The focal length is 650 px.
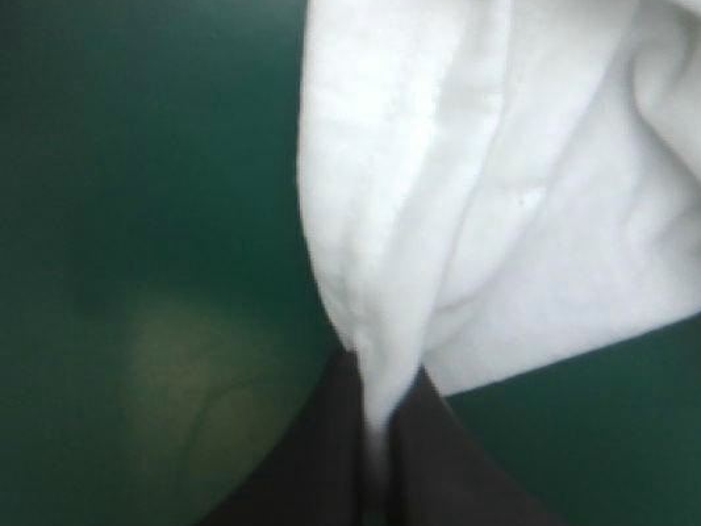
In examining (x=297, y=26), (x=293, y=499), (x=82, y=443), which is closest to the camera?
(x=293, y=499)

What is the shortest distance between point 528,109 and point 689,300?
4.5 centimetres

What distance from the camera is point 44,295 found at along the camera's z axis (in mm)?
115

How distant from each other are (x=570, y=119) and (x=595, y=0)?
1.8 cm

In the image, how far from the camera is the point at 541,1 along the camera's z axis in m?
0.096

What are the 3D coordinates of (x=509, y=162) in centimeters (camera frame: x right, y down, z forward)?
(2.6, -1.6, 10.3)

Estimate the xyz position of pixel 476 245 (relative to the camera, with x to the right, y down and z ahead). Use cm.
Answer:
(2.1, -0.3, 10.5)

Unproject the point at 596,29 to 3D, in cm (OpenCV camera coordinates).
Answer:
(3.8, -3.6, 9.8)

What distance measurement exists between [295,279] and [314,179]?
0.020 m

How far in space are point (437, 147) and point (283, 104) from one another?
1.02 inches

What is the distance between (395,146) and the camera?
10.3cm

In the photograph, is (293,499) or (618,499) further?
(618,499)

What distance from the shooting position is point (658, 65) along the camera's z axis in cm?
10.0

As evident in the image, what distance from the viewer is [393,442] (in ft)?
0.308

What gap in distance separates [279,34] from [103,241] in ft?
0.150

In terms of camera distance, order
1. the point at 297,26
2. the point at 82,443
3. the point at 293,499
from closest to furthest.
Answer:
the point at 293,499, the point at 297,26, the point at 82,443

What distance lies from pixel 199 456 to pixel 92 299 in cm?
3.5

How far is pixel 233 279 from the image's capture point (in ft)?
0.374

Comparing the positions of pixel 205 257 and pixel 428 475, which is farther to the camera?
pixel 205 257

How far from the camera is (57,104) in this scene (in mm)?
105

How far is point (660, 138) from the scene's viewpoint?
10.4 cm

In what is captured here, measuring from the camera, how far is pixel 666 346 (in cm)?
11.7

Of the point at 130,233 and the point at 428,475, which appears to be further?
the point at 130,233
